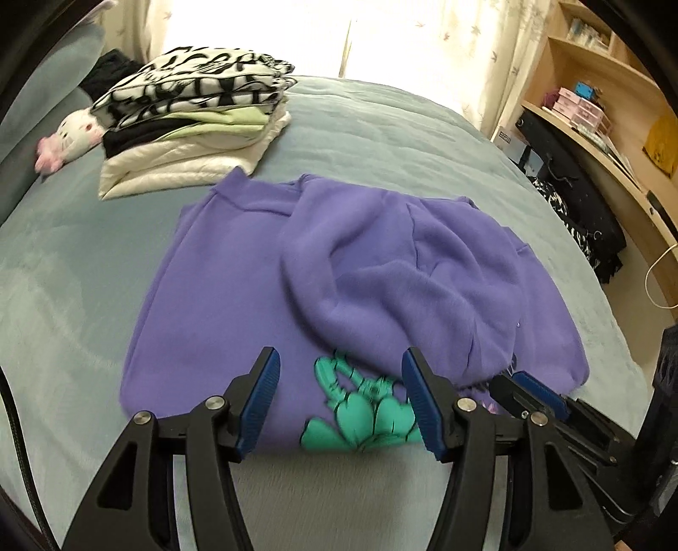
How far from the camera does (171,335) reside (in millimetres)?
162

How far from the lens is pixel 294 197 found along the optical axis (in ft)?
0.926

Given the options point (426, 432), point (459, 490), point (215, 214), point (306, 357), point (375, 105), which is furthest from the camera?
point (375, 105)

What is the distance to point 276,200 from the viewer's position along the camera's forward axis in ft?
0.898

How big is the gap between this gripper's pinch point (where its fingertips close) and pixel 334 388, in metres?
0.047

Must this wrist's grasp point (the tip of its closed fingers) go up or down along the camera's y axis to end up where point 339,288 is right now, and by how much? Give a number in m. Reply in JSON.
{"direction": "up", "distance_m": 0.035}

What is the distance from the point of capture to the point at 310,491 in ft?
0.430

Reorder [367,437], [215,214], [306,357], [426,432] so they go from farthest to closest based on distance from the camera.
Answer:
1. [215,214]
2. [306,357]
3. [367,437]
4. [426,432]

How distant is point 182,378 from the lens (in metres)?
0.148

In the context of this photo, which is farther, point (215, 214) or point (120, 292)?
point (215, 214)

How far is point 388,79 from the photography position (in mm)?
885

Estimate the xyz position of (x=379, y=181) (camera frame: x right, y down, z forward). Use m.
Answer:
(0.065, -0.163, 0.371)

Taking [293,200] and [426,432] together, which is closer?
[426,432]

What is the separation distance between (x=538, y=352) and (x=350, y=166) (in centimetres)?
36.9

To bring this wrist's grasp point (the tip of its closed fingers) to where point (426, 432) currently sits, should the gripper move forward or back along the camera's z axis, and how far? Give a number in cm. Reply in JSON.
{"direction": "back", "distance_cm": 5.6}

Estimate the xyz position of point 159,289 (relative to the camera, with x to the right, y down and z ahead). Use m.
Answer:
(-0.146, 0.001, 0.179)

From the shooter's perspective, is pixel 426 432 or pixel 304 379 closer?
pixel 426 432

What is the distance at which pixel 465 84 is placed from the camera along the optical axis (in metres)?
0.805

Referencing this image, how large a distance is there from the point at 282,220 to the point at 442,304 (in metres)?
0.176

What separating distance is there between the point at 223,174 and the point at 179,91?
129 millimetres

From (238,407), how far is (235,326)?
11.8 centimetres

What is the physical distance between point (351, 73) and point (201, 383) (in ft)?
4.167

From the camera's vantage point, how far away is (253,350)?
0.173 metres

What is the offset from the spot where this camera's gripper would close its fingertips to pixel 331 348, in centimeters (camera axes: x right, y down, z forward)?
(-0.4, 0.8, 5.4)

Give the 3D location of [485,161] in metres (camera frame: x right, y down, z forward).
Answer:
(0.396, -0.340, 0.556)

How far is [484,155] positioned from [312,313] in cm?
71.3

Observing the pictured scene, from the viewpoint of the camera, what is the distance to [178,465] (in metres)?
0.121
